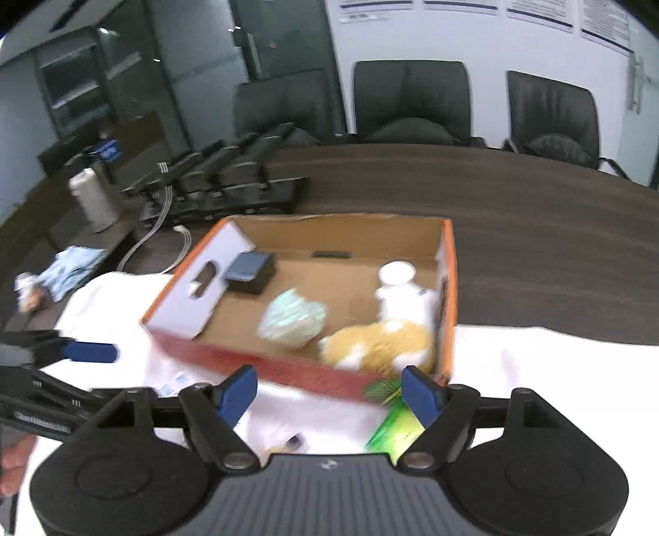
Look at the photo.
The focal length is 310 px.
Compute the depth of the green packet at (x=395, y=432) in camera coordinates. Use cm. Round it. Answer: 24 cm
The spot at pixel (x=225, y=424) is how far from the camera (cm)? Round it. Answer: 7 cm
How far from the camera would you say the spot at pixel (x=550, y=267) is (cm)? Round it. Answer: 36 cm
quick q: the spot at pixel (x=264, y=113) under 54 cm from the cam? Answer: no
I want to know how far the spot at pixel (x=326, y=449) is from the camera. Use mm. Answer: 254 mm
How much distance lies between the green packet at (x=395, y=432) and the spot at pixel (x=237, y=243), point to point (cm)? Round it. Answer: 35 cm
